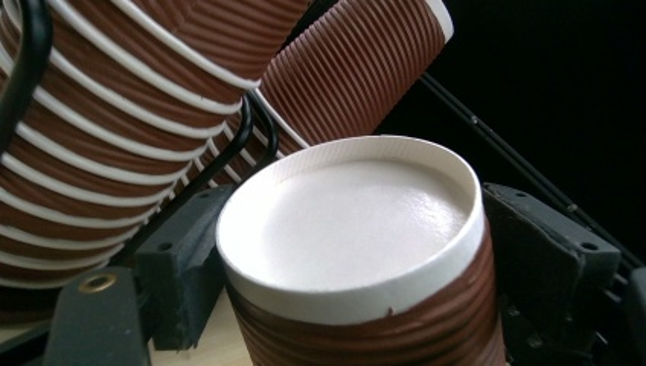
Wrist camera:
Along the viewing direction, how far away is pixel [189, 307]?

6.9 cm

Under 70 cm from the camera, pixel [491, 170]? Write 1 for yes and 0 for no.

0

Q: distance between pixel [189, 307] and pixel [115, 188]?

8.9 cm

